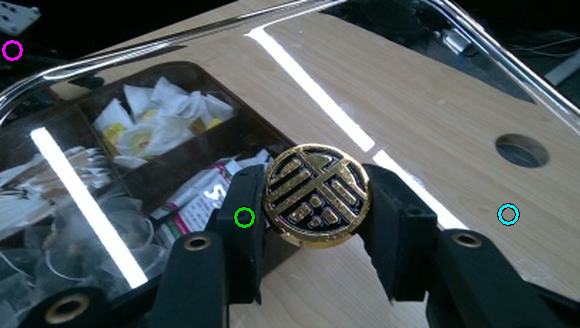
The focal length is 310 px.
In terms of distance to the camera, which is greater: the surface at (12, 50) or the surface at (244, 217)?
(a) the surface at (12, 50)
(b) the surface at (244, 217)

(a) the surface at (12, 50)

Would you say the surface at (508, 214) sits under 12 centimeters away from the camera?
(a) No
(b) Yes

(a) No

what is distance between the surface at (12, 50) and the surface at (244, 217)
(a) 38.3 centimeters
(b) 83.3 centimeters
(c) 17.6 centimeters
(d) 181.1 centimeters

(a) 38.3 centimeters

